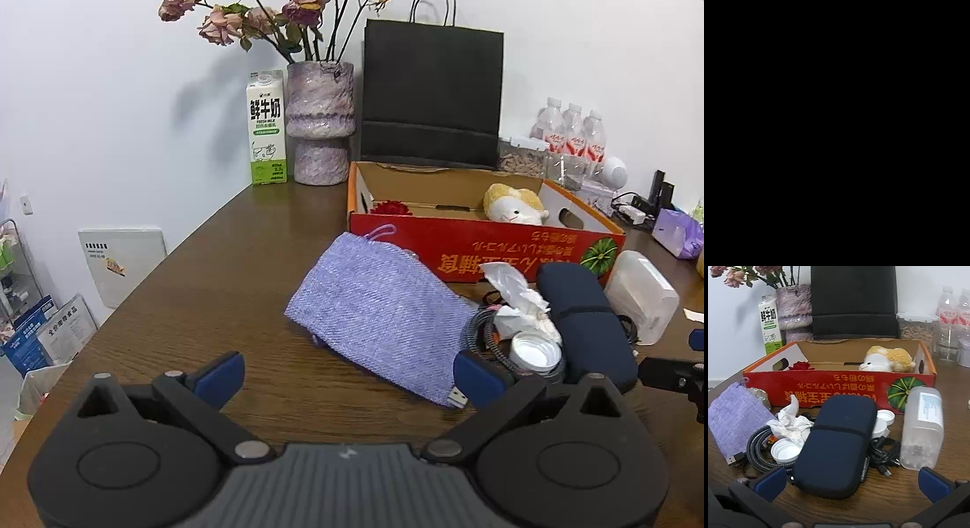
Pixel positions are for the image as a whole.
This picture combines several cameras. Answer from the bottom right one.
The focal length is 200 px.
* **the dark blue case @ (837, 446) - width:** 2.8 inches
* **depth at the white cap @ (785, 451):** 9.3 inches
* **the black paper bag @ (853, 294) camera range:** 19.6 inches
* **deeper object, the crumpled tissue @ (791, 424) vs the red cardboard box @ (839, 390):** the red cardboard box
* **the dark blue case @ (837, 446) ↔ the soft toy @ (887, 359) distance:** 9.9 inches
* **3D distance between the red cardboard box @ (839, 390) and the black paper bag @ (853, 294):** 14.4 inches
